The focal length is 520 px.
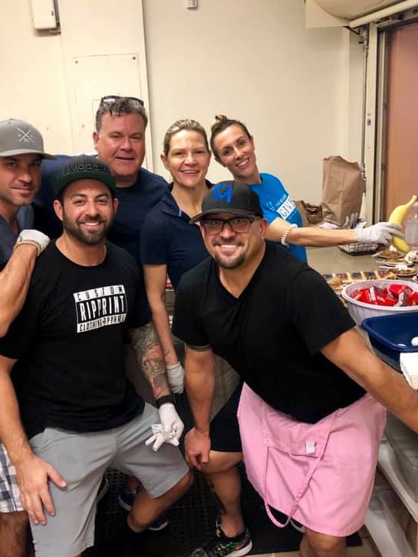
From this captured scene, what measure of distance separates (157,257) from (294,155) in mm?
2114

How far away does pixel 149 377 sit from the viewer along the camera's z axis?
1882mm

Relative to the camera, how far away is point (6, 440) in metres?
1.47

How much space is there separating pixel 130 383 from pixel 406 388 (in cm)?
89

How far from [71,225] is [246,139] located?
0.90m

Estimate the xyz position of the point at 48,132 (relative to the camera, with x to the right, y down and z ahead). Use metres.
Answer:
(-1.08, -0.98, 3.46)

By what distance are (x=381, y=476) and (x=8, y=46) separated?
3248 mm

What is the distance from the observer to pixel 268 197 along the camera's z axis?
2.21 metres

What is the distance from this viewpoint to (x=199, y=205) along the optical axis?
193 centimetres

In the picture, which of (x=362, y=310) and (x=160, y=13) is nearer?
(x=362, y=310)

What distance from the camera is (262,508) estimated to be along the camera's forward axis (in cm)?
225

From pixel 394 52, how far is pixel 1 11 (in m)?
2.44

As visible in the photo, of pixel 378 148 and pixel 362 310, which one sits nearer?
pixel 362 310

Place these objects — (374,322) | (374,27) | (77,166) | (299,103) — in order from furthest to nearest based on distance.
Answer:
(299,103), (374,27), (374,322), (77,166)

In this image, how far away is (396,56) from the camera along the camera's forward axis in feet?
10.2

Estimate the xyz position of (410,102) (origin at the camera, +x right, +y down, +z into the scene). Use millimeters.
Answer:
(1181, -1034, 3114)

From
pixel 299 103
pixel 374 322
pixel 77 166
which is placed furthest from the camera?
pixel 299 103

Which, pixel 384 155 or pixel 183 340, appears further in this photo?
pixel 384 155

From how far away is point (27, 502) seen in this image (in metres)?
1.46

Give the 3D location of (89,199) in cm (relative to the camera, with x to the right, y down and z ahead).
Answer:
(-35, -23, 153)

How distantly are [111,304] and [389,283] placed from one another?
46.2 inches

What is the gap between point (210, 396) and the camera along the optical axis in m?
1.80

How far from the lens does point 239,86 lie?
11.5 feet
